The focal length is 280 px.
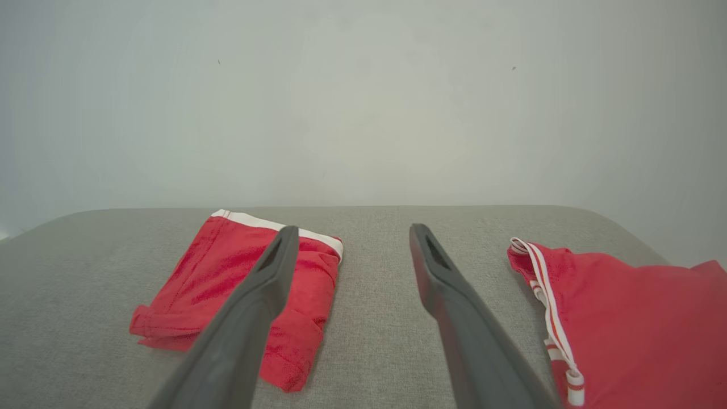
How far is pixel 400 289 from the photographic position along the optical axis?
28.8 centimetres

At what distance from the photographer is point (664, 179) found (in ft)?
1.896

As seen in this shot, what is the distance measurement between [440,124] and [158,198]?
28.44 inches

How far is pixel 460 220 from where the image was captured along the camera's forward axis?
0.418 meters

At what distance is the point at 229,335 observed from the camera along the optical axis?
0.212 ft

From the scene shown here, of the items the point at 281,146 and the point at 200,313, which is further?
the point at 281,146

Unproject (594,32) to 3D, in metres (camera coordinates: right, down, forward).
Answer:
(0.417, -0.306, 0.478)

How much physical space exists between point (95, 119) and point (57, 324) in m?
0.584

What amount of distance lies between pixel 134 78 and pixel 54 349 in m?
0.569

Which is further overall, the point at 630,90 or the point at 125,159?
the point at 125,159

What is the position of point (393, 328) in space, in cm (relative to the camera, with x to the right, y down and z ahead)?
(2.8, 11.2, 24.9)

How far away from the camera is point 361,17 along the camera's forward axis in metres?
0.499

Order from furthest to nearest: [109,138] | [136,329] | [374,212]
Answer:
[109,138] → [374,212] → [136,329]

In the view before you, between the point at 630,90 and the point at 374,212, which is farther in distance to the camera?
the point at 630,90

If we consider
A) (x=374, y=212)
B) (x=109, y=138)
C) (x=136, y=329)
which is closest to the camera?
(x=136, y=329)

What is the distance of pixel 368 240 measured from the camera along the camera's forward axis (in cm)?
37.0

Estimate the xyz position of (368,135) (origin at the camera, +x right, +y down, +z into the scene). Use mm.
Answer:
(13, -144, 595)

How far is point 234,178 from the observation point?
0.669 m

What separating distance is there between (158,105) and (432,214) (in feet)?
2.068

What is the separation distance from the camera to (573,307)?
0.234 meters

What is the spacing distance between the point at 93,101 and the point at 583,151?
1088 millimetres

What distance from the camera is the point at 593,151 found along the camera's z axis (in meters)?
0.568

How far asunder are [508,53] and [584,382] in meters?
0.526
